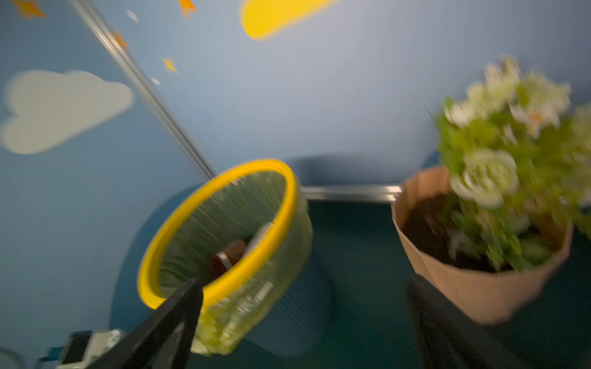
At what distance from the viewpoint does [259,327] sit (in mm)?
312

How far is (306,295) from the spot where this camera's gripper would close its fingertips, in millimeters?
302

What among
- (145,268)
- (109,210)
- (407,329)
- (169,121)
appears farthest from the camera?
(169,121)

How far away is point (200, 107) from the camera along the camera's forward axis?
0.677m

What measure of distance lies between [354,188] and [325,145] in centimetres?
14.9

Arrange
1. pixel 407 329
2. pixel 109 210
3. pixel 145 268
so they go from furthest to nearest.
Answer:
pixel 109 210, pixel 407 329, pixel 145 268

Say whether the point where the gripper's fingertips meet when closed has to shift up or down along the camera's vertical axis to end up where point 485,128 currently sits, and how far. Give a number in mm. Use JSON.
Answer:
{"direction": "up", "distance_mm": 97}

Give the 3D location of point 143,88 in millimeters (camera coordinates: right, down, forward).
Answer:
(-510, -259, 685)

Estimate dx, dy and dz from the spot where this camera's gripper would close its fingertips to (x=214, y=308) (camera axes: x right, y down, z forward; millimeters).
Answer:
(-98, 103, 153)

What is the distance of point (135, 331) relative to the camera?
0.064 metres

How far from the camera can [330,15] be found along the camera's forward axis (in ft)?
1.215

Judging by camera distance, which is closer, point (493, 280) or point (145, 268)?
point (493, 280)

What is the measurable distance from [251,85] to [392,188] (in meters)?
0.448

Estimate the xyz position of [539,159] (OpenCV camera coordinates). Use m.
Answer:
(0.257, -0.012, 0.219)

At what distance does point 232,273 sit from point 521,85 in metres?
0.386

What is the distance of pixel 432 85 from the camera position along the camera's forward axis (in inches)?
14.46

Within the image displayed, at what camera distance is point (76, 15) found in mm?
568

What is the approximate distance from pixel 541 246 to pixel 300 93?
45.6 centimetres

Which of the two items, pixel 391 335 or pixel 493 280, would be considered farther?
pixel 391 335

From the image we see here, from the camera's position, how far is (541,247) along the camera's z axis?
24.6cm

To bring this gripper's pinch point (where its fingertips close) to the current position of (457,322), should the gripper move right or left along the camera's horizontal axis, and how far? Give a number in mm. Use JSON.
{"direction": "right", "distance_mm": 52}

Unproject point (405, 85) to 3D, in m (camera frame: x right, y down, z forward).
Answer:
(0.202, -0.152, 0.386)

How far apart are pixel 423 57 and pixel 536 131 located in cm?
19.9

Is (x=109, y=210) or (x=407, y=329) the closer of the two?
(x=407, y=329)

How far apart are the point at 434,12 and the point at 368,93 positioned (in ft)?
0.483

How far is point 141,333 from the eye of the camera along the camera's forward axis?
63 millimetres

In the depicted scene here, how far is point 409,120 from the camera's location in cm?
42.1
